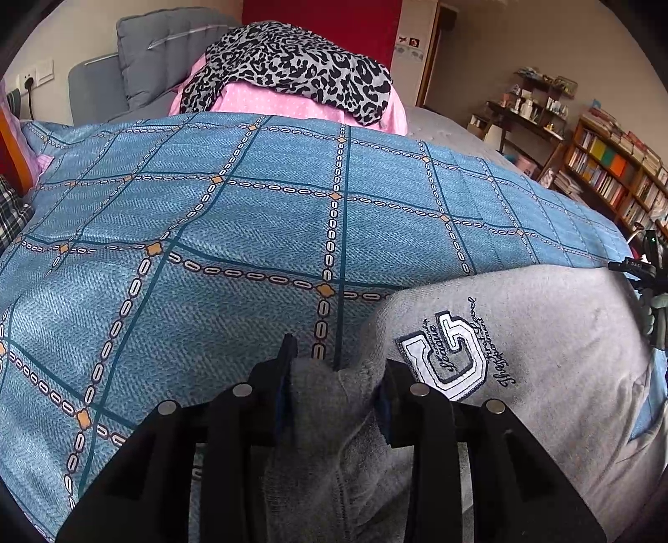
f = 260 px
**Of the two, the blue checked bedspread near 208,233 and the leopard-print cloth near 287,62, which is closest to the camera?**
The blue checked bedspread

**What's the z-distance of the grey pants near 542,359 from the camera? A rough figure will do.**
151 millimeters

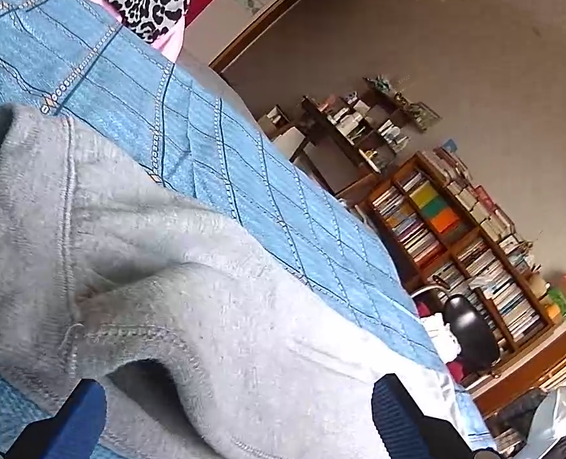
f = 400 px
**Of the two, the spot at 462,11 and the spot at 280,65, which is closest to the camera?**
The spot at 462,11

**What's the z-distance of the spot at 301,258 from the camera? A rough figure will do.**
595 millimeters

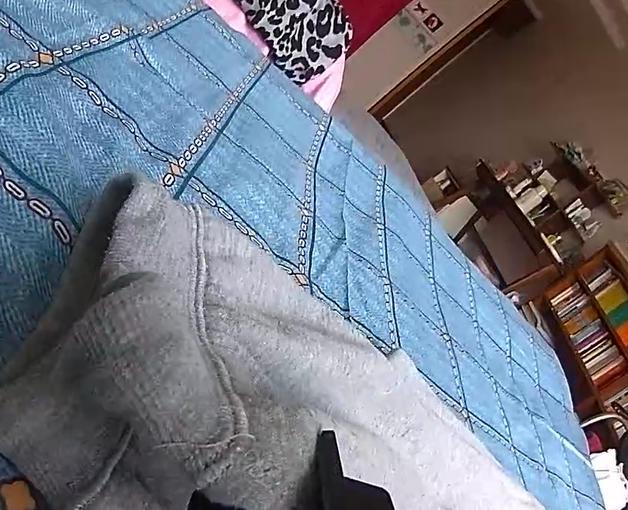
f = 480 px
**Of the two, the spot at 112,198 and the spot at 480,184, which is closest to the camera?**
The spot at 112,198

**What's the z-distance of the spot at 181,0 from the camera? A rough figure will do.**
579 millimeters

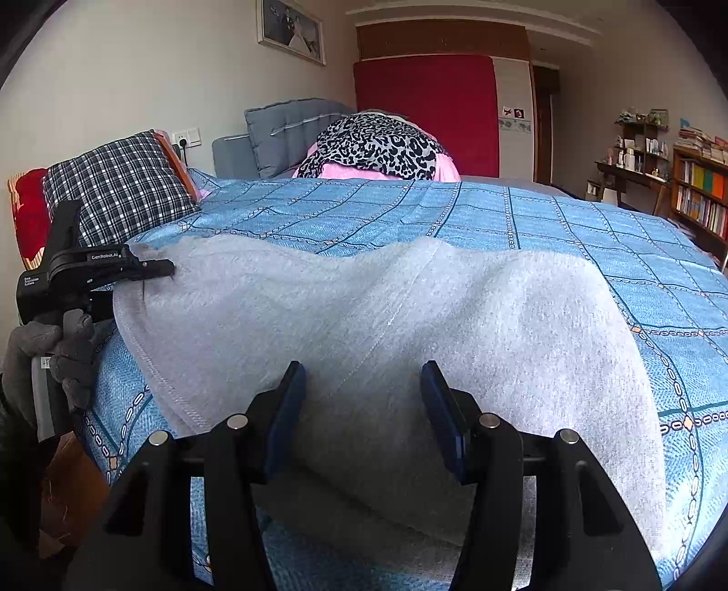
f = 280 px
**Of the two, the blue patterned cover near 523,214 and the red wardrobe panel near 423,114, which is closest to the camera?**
The blue patterned cover

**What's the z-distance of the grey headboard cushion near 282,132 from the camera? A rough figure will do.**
1366 millimeters

